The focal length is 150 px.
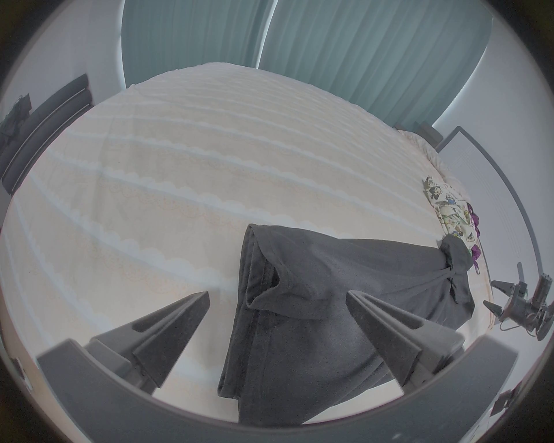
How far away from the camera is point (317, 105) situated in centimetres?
47.2

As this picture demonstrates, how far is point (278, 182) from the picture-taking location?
0.656 ft

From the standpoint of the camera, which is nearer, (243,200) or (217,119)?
(243,200)

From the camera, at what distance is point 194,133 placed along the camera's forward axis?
211mm

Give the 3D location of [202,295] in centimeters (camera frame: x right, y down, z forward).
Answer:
(-4.7, 4.8, 8.5)

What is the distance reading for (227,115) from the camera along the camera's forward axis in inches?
10.37

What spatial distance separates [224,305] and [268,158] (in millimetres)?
201

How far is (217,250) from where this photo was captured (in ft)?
0.44

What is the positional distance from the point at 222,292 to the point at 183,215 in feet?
0.28

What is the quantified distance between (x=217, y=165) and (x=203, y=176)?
27 millimetres

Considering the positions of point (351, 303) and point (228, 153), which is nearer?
point (351, 303)

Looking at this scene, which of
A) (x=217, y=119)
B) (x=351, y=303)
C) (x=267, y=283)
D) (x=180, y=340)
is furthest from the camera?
(x=217, y=119)

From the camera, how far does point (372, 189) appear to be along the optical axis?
0.871 ft

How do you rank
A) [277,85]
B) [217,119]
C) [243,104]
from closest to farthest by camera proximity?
1. [217,119]
2. [243,104]
3. [277,85]

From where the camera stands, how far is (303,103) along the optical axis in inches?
16.95

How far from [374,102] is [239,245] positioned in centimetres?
168.4

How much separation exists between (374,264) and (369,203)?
0.12 metres

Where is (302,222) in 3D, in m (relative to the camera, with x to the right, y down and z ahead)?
(0.031, 0.001, 0.177)

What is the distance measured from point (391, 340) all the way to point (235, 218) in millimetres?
156

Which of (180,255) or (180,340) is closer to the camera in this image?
(180,340)

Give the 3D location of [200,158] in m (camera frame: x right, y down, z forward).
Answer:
(-0.104, -0.087, 0.186)

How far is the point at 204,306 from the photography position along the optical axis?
0.09 meters

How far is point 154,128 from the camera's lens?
7.73 inches
